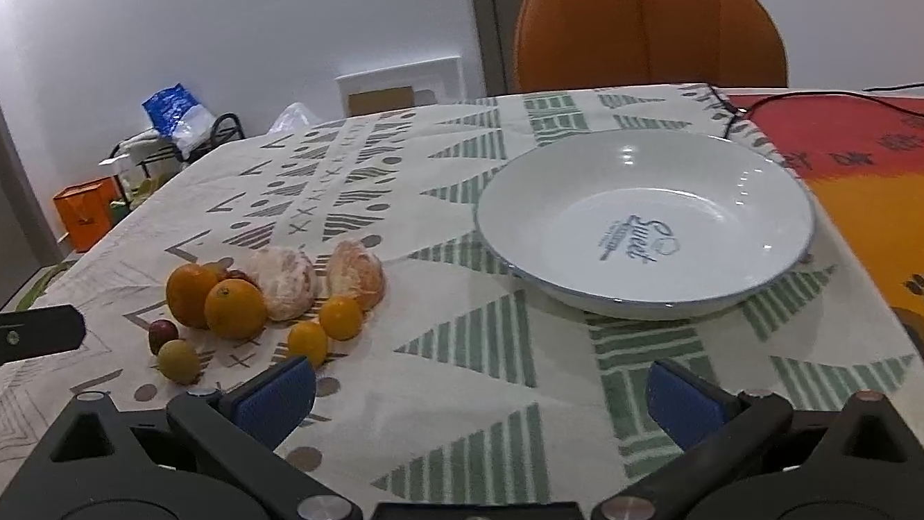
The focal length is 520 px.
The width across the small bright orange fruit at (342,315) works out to 2.5 centimetres.
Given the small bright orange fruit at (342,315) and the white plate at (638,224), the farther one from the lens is the white plate.
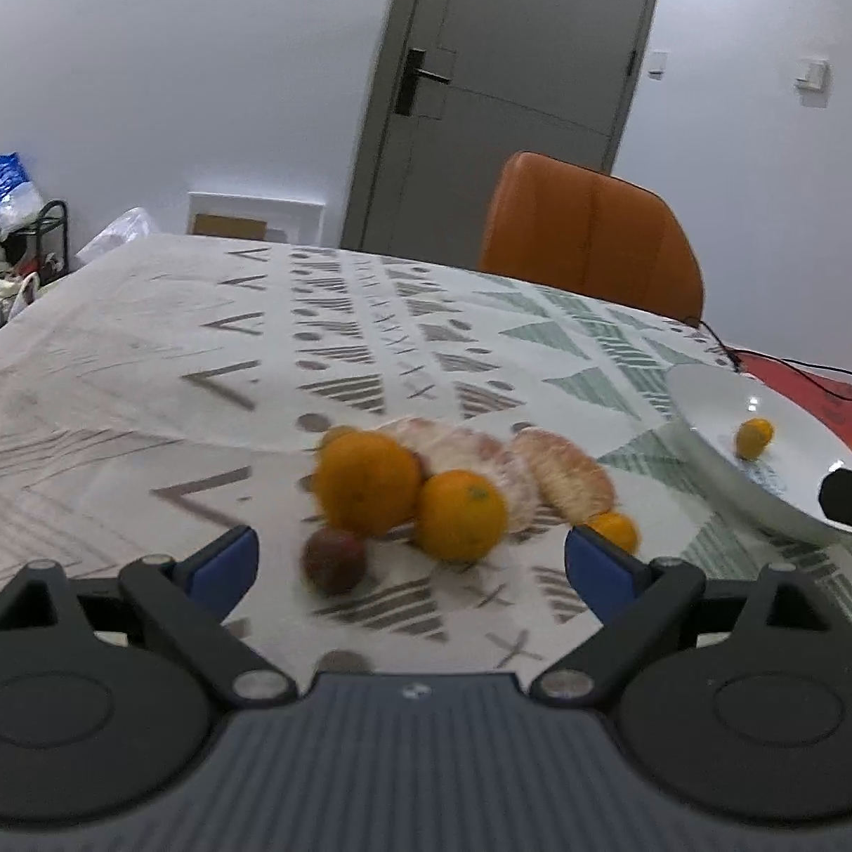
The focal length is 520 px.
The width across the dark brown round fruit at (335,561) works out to 2.4 centimetres.
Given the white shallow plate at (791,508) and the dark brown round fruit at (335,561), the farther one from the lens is the white shallow plate.
